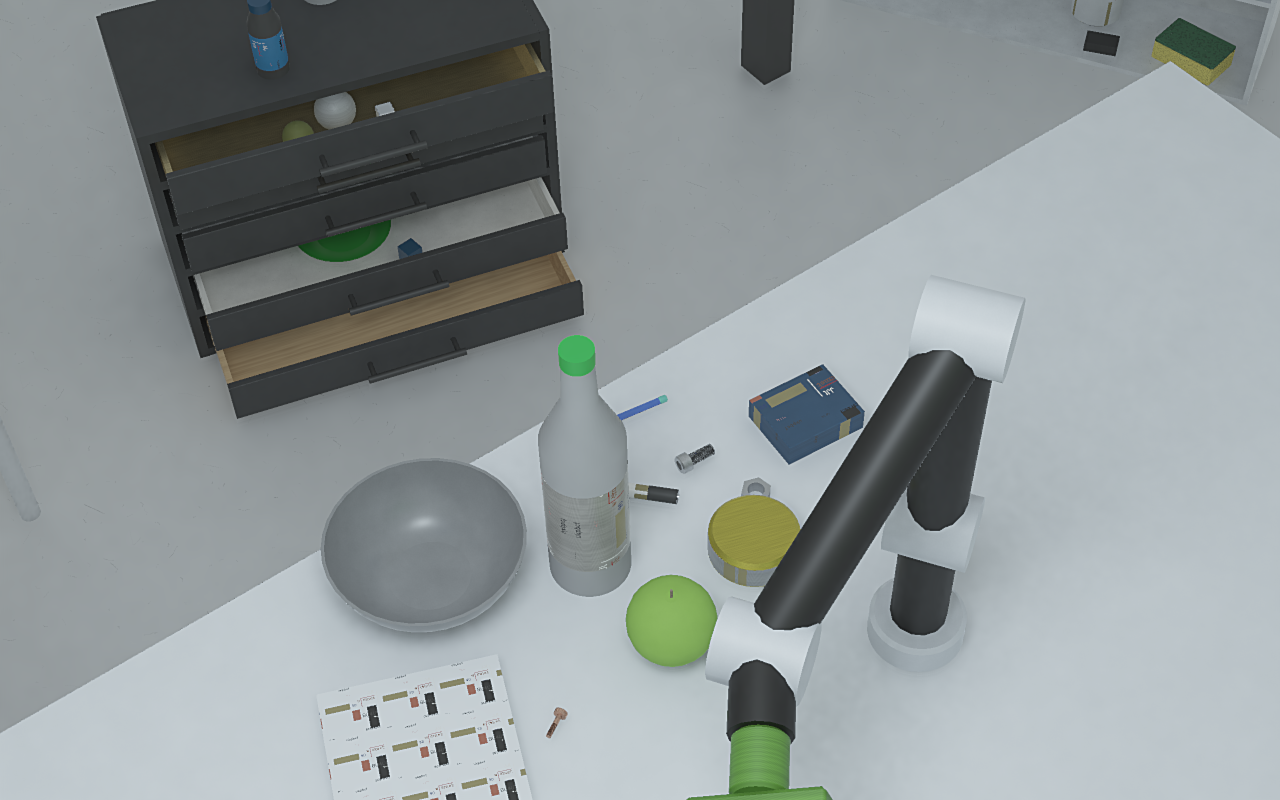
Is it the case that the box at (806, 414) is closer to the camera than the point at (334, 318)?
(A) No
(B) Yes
B
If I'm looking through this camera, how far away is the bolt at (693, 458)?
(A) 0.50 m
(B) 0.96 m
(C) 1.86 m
C
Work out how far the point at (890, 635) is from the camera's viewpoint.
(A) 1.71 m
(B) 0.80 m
A
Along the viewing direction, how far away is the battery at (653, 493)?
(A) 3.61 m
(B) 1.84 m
B
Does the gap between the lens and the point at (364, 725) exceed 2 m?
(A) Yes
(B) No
B
